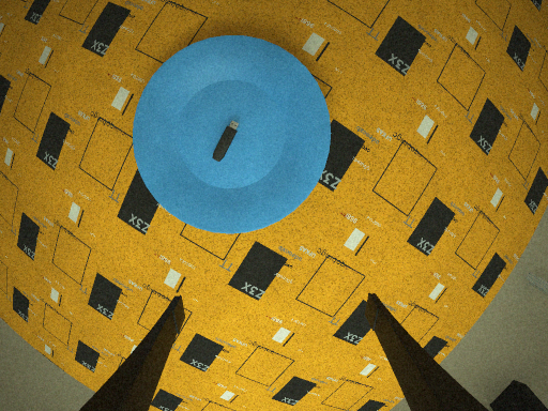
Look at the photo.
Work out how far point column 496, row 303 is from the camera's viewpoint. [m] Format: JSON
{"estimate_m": 1.285}

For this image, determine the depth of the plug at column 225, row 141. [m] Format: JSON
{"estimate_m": 0.267}

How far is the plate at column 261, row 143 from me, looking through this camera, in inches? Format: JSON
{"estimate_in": 10.8}

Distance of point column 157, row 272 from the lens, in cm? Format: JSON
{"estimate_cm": 30.9}

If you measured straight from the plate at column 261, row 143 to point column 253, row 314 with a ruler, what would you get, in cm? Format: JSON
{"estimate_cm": 19.9}

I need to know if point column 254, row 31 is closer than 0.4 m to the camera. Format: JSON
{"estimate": true}

